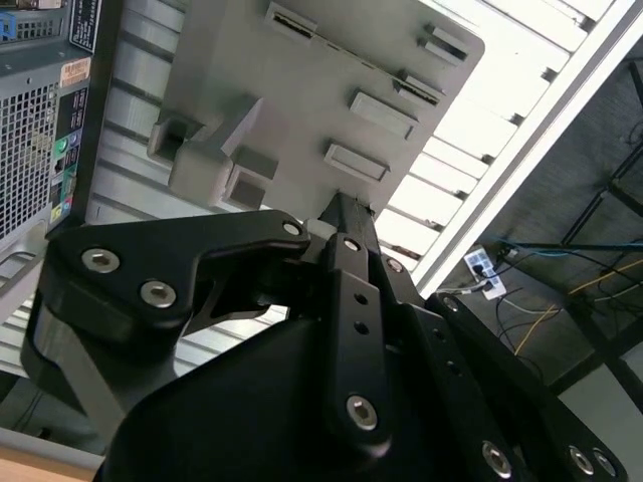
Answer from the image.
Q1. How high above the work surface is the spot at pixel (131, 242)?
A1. 277 mm

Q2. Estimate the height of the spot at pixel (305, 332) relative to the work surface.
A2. 281 mm

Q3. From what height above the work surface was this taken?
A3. 345 mm

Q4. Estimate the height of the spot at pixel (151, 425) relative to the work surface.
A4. 313 mm

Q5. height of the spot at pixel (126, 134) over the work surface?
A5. 0 mm

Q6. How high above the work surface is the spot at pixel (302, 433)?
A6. 306 mm

